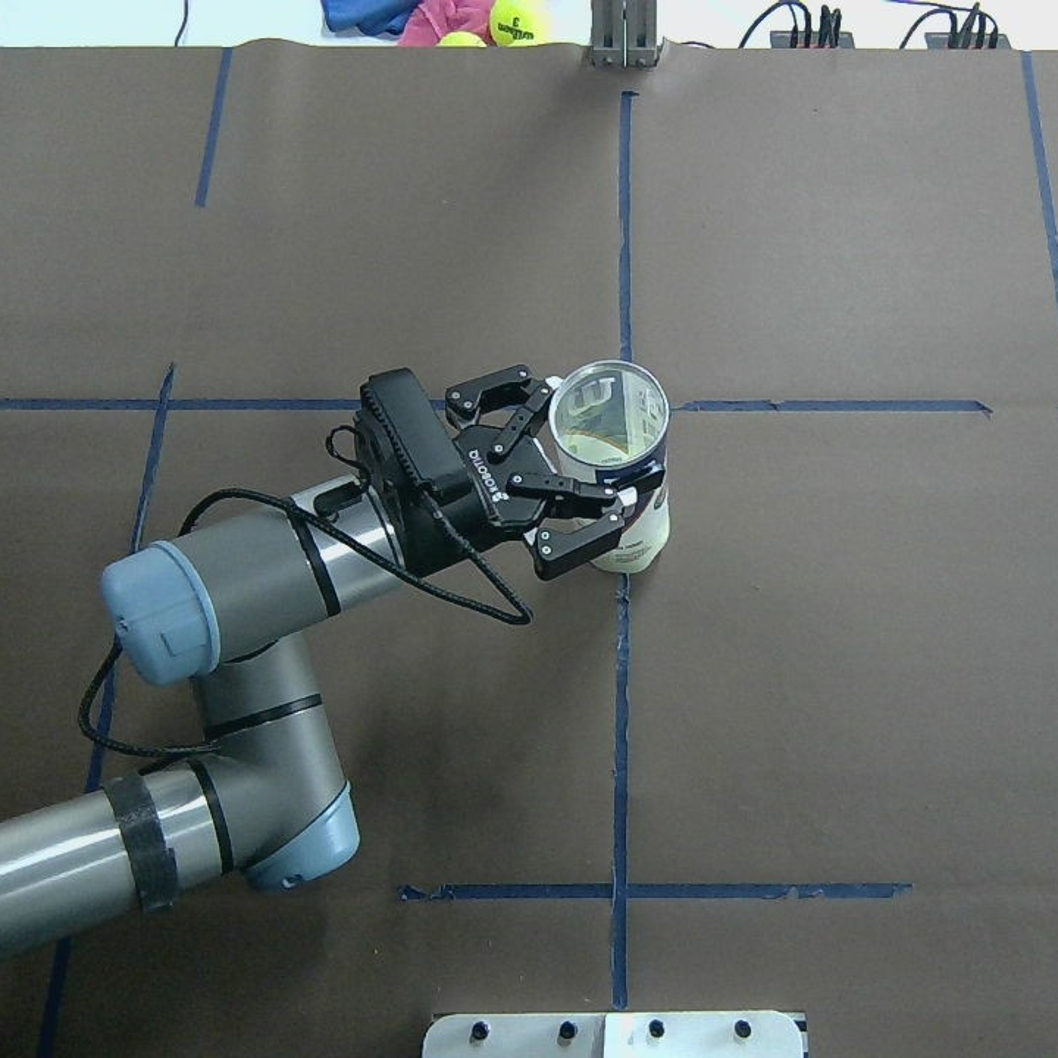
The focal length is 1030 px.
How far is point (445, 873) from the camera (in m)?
0.759
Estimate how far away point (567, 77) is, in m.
1.025
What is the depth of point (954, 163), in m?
0.989
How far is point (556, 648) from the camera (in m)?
0.823
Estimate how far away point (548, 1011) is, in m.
0.716
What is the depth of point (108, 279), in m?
0.935
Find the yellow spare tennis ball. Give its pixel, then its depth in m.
(512, 22), 1.118 m
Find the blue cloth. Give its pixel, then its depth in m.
(373, 18), 1.175 m
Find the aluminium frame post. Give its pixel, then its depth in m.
(622, 31), 0.989 m
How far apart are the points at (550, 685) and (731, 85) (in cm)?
62.5
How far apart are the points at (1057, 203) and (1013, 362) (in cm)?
18.2
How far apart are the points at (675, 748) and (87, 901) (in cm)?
40.2
